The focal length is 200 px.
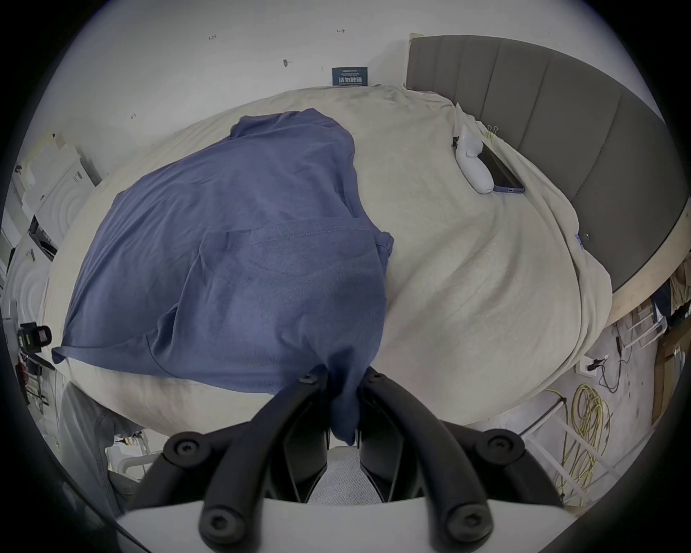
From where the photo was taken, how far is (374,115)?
374 mm

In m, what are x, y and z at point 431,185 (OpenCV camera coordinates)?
(0.113, -0.121, 0.239)

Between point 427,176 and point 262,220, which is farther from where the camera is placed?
point 427,176

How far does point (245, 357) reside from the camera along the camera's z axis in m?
0.146

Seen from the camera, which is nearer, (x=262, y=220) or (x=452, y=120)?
(x=262, y=220)

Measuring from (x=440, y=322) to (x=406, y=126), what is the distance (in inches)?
15.30

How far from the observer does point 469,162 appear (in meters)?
0.242

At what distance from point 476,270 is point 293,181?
0.240 m

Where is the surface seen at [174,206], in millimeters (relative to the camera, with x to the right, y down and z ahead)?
(-287, -118, 252)

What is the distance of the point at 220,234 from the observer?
0.663 feet

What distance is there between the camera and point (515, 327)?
0.460 feet

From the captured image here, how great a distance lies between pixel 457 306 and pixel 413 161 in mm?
227

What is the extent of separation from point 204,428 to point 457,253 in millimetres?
302

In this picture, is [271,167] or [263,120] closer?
[271,167]

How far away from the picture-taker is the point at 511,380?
124mm

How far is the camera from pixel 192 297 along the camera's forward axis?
168 mm

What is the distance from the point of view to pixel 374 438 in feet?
0.222

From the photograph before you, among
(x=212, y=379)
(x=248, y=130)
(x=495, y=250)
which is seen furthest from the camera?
(x=248, y=130)

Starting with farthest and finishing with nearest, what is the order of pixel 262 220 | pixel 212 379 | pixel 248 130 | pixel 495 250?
pixel 248 130 > pixel 262 220 > pixel 495 250 > pixel 212 379

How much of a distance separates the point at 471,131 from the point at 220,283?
1.352 feet

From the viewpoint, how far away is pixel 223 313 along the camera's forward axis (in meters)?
0.163

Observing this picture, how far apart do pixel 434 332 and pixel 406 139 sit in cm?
32.5

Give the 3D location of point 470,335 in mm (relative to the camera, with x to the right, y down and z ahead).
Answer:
(102, 47, 143)
